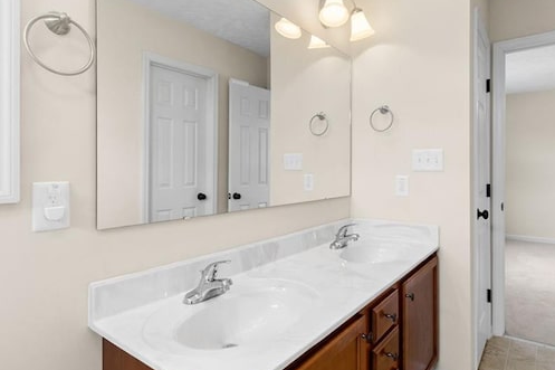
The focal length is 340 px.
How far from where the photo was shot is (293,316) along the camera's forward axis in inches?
43.7

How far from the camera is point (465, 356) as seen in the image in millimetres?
1772

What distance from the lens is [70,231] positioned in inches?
37.6

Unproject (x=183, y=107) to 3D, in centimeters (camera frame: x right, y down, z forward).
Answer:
(-33, -27, 122)

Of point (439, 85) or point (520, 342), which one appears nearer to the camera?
point (439, 85)

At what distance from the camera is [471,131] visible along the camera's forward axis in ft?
5.66

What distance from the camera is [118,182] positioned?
1.05 m

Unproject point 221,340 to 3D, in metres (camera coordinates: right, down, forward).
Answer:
(-0.18, 0.50, 1.12)

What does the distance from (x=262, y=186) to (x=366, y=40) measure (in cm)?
123

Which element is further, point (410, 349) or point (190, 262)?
point (410, 349)

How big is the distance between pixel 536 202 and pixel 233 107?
589cm

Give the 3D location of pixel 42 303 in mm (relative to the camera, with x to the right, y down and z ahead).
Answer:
(-589, 298, 909)

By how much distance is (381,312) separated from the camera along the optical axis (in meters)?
1.21

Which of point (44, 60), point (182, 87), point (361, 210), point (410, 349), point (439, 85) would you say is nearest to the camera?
point (44, 60)

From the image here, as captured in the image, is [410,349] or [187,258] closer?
[187,258]

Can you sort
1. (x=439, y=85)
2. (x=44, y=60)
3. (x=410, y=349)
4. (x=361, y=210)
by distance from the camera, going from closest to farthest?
(x=44, y=60), (x=410, y=349), (x=439, y=85), (x=361, y=210)

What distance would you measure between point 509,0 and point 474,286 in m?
2.09

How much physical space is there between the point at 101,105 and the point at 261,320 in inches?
33.5

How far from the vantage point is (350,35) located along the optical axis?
7.01 feet

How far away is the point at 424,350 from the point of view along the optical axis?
5.43 feet

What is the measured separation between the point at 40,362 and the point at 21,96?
66 cm

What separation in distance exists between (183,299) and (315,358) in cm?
48

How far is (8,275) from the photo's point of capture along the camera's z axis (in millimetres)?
857
